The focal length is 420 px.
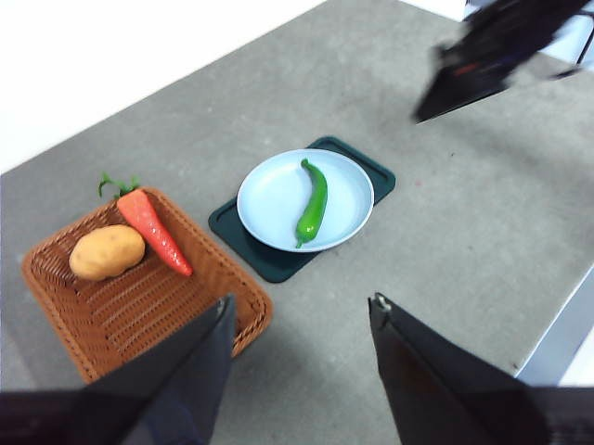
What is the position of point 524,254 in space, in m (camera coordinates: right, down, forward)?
(0.300, 0.043, 0.575)

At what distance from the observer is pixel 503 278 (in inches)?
21.74

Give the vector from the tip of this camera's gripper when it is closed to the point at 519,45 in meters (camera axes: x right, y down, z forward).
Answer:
(0.203, -0.194, 0.266)

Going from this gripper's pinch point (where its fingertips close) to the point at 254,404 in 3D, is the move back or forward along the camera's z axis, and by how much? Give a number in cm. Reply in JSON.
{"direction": "forward", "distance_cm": 33.8}

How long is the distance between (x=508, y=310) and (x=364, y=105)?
1.482 ft

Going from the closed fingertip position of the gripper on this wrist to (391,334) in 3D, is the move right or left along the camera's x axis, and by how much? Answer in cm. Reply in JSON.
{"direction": "right", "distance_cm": 2.2}

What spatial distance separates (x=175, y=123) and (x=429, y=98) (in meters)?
0.494

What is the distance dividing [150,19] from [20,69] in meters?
0.241

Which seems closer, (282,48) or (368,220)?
(368,220)

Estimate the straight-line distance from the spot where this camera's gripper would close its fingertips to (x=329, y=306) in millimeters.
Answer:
416

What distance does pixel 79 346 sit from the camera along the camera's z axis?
45.6 centimetres

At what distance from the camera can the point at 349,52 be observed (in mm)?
914

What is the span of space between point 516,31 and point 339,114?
41.2 cm

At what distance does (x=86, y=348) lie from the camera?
463 millimetres

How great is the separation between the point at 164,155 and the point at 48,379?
39.0cm

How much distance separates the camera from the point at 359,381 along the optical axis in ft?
1.576

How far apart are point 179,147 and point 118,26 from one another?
238mm

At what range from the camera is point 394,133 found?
744mm

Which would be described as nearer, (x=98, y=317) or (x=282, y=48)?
(x=98, y=317)

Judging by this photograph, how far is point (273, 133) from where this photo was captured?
0.759 meters

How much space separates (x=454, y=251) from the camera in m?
0.582

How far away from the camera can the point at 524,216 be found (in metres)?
0.616

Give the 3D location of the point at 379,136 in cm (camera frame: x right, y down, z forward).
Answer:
(13.3, -15.2, 74.1)

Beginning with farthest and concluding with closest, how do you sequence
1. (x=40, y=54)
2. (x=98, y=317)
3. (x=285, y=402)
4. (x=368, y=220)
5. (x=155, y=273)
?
(x=40, y=54)
(x=368, y=220)
(x=155, y=273)
(x=98, y=317)
(x=285, y=402)

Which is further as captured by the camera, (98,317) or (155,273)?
(155,273)

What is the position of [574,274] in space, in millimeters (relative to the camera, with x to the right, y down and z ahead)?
(353, 68, 553)

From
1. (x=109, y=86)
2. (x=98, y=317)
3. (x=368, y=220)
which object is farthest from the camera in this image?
(x=109, y=86)
